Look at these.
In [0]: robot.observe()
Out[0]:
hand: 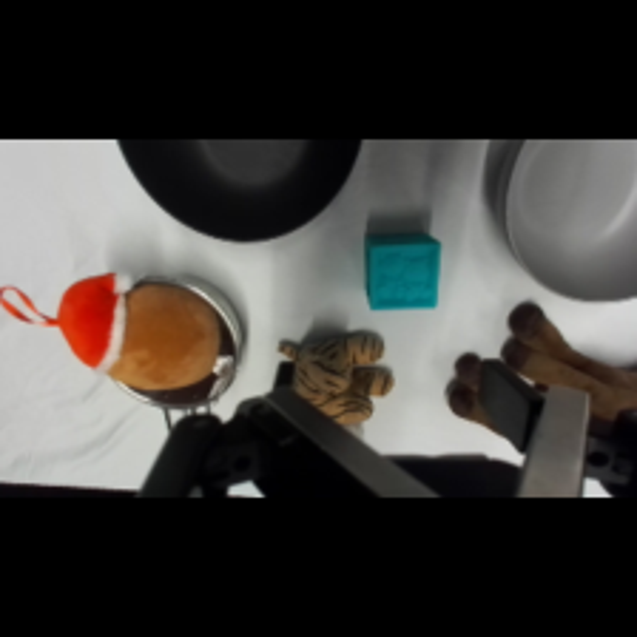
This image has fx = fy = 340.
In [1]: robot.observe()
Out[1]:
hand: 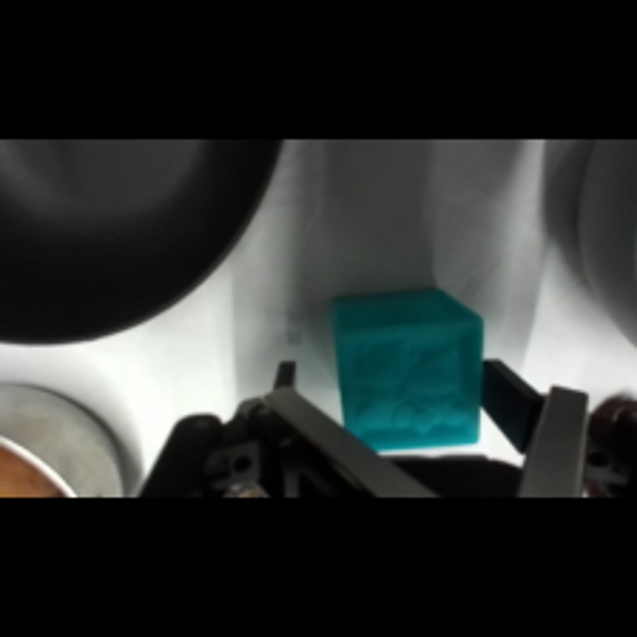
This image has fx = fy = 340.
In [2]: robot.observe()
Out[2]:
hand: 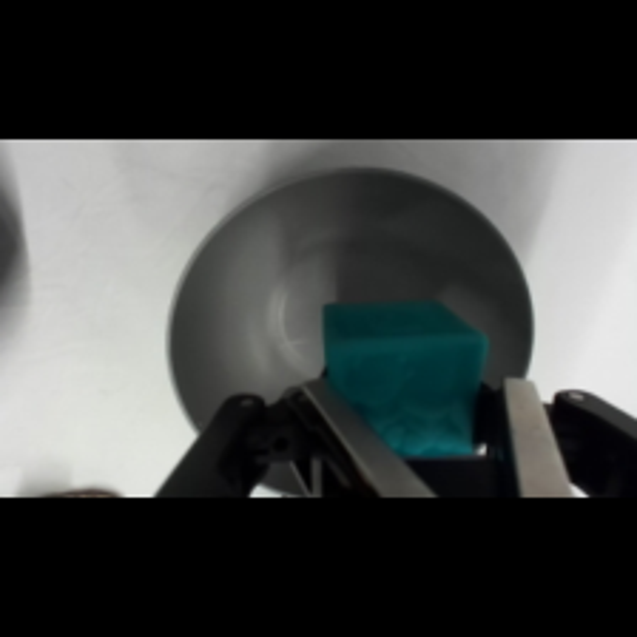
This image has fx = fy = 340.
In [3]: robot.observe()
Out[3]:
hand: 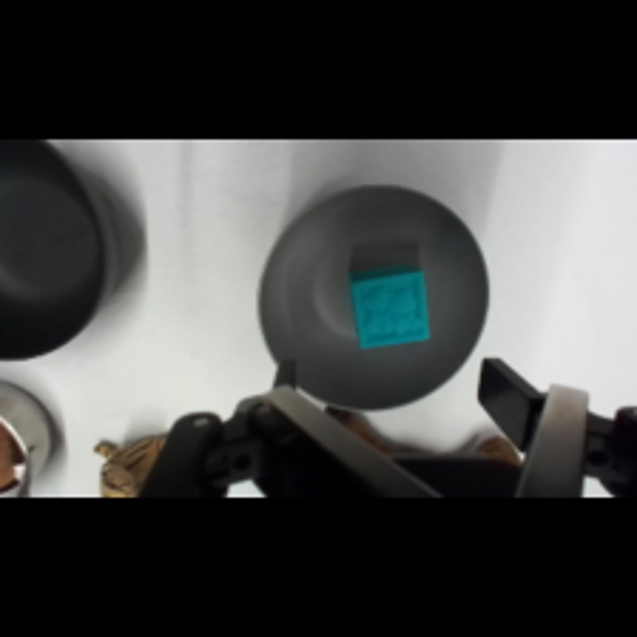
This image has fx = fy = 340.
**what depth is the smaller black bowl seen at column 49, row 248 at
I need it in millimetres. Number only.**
298

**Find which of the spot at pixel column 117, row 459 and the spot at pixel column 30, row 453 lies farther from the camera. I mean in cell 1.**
spot at pixel column 117, row 459

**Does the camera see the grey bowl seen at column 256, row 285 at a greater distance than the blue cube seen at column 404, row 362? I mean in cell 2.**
yes

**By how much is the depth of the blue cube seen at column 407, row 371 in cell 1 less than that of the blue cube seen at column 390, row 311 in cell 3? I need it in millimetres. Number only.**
143

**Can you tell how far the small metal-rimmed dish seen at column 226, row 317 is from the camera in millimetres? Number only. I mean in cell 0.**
307

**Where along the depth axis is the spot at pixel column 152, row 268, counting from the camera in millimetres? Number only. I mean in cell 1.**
144

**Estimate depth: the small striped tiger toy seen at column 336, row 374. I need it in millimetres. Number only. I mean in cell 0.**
308

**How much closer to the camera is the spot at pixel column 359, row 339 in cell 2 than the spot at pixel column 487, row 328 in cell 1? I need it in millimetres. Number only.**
68

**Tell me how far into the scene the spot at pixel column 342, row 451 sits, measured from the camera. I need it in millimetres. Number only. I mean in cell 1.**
84

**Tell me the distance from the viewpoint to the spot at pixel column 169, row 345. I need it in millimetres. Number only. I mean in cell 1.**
183

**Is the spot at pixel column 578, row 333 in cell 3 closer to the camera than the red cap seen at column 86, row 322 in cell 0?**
no

